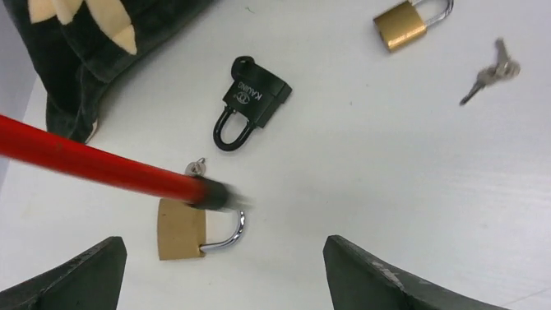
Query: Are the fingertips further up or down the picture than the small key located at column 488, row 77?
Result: In the picture, the fingertips appear further down.
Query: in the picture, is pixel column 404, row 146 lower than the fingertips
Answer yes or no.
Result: No.
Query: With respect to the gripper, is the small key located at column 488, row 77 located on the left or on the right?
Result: Should be right.
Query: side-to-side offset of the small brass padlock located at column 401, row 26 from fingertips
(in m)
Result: Something like 0.150 metres right.
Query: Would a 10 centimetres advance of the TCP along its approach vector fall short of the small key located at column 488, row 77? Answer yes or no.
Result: yes
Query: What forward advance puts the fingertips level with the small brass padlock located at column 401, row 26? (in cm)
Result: That'd be 22.2 centimetres.
